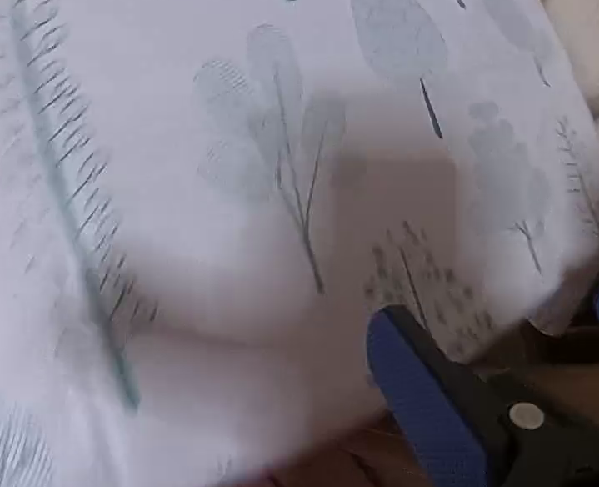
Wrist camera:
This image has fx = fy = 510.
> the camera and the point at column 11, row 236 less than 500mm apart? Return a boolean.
true
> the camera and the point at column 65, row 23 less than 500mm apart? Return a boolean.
true
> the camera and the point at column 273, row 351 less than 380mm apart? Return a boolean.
true
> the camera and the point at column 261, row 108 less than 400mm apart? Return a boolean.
true
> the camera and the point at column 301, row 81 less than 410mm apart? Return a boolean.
true
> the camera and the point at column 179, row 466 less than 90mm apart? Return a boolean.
false
